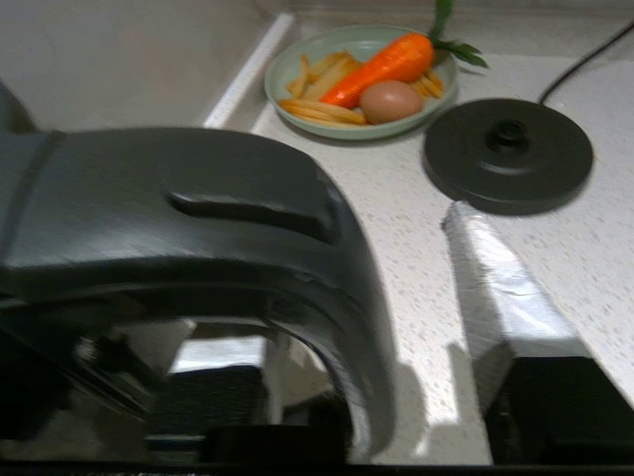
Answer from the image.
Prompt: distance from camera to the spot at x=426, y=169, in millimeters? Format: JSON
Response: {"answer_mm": 375}

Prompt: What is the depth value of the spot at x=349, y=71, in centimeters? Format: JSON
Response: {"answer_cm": 46.2}

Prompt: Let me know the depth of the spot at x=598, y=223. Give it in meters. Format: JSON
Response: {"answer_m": 0.327}

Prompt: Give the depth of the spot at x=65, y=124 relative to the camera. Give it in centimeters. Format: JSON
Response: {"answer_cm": 25.8}

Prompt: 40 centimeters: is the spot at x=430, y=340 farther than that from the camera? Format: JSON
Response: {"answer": false}

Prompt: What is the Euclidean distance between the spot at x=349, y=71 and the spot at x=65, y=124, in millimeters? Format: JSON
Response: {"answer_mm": 294}

